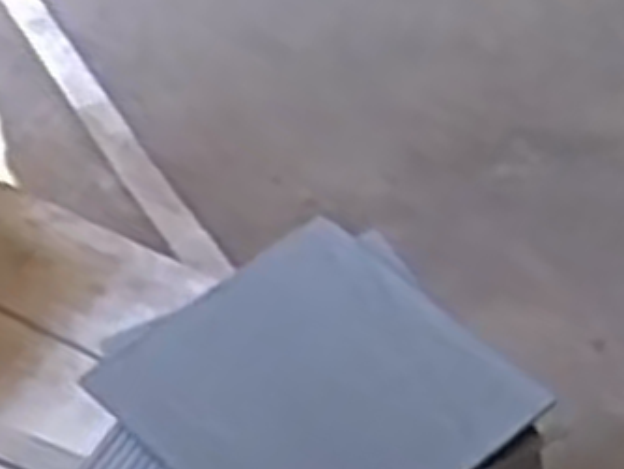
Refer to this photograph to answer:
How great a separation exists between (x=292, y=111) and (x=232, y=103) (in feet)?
0.285

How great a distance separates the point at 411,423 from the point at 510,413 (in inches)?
3.58

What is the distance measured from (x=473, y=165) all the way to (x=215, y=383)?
2.421ft

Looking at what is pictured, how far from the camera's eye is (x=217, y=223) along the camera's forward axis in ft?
6.296

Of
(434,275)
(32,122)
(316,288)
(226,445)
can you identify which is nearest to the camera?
(226,445)

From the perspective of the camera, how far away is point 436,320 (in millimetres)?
1421

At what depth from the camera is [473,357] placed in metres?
1.382

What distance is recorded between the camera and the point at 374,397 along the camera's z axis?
53.19 inches

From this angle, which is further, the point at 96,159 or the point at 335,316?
the point at 96,159

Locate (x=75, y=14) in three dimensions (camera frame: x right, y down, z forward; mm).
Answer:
(-343, -320, 2245)

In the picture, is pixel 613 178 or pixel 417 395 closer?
pixel 417 395

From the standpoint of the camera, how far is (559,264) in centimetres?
186.7

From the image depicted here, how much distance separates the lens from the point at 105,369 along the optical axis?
4.562 ft

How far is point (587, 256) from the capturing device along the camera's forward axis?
187.6cm

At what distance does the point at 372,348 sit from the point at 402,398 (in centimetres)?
6.4

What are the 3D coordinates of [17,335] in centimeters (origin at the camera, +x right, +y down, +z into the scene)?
(-30.0, 10.4, 155.8)

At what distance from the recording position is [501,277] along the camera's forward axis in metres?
1.854

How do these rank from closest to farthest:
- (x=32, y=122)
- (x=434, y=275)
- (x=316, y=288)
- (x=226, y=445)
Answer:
1. (x=226, y=445)
2. (x=316, y=288)
3. (x=434, y=275)
4. (x=32, y=122)

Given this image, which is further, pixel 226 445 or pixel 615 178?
pixel 615 178

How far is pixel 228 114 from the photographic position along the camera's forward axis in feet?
6.761

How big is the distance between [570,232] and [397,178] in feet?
0.773

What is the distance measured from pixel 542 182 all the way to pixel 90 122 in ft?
2.021

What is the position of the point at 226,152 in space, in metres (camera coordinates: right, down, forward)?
(-0.112, -0.109, 2.020)
